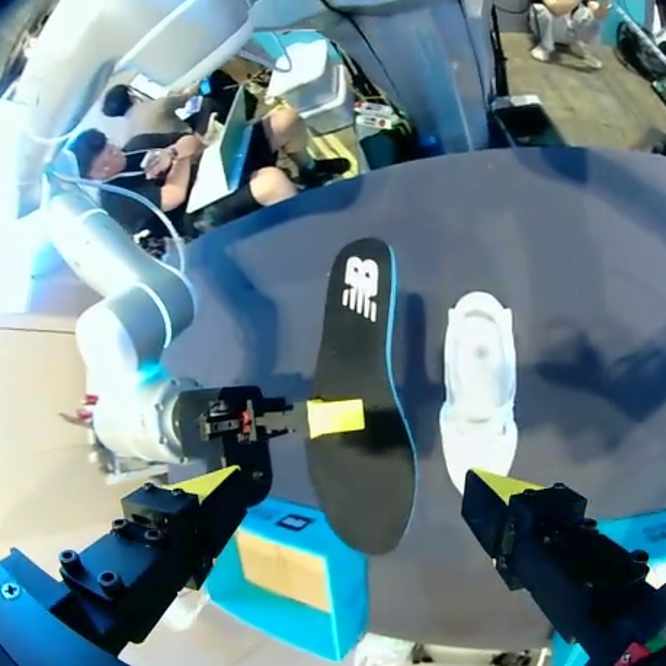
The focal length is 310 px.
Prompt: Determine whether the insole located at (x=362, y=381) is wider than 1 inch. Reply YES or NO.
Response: YES

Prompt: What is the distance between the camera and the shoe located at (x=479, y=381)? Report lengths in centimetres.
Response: 34.8 centimetres

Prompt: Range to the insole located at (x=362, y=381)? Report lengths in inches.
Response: 9.0 inches

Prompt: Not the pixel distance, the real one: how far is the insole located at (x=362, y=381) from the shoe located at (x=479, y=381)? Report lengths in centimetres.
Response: 18.7 centimetres

